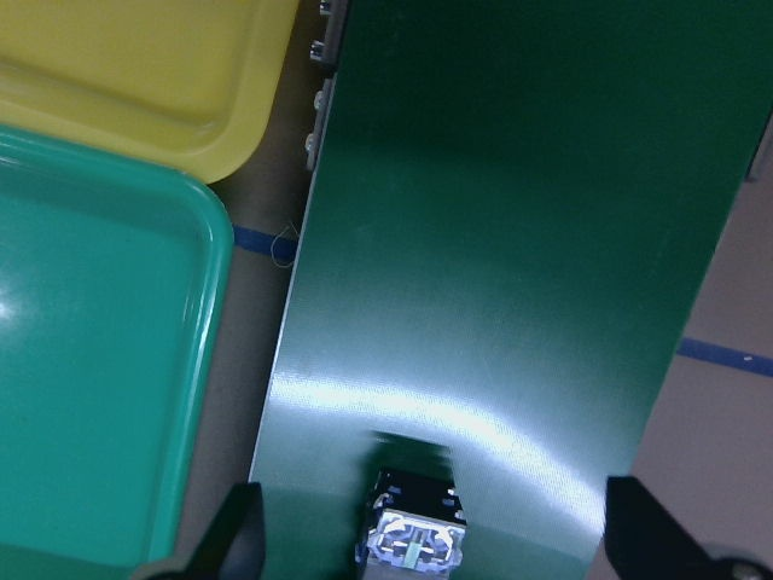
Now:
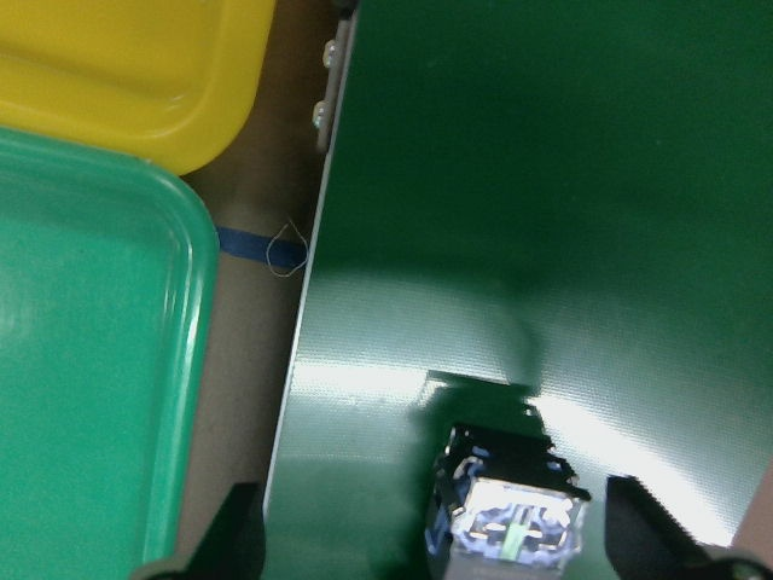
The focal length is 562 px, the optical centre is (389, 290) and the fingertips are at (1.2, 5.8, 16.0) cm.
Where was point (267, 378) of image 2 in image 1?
[266, 352]
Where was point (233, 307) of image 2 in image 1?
[243, 291]
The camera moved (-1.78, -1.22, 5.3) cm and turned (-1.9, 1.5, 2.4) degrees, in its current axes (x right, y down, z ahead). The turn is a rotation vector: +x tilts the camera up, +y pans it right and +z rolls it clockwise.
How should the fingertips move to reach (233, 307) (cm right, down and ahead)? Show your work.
In image 1: (243, 291)
Lens distortion: small
With the camera's turn undone = (243, 291) rotated by (1.9, -1.5, -2.4) degrees = (227, 279)
Shift in y = 279 - 307 = -28 px
Pixels from centre = 279 - 290 = -11 px
Depth = (focal length * move down - pixels from centre * move ahead) / shift = (562 * (-1.22) - (-11) * 5.3) / (-28) = (-685.64 - (-58.3)) / (-28) = -627.34 / (-28) = 22.4 cm
Right of the camera = (x - centre x) * depth / focal length = (233 - 389) * 22.4 / 562 = -6.2 cm
Down from the camera = (y - centre y) * depth / focal length = (307 - 290) * 22.4 / 562 = 0.7 cm
Offset = (right, down, depth) - fingertips = (-6.2, 0.7, 22.4) - (1.2, 5.8, 16.0) = (-7.4, -5.1, 6.4) cm
Between the fingers? no
